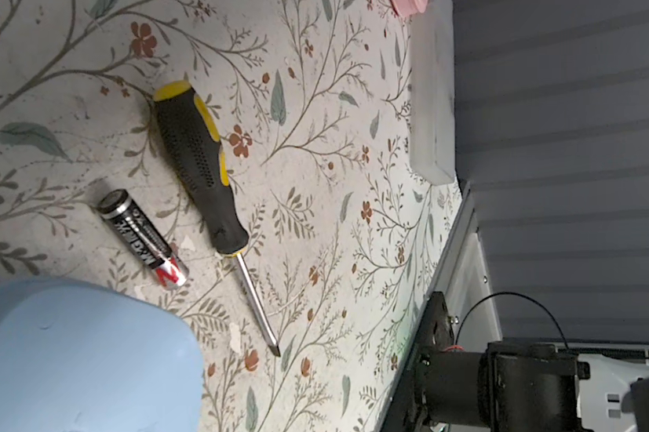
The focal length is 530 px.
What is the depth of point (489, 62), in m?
0.632
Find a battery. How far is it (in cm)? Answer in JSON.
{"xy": [140, 239], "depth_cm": 21.9}
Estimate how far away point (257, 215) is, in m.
0.305
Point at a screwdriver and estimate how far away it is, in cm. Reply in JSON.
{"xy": [209, 194], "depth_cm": 24.9}
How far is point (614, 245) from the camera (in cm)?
69.6
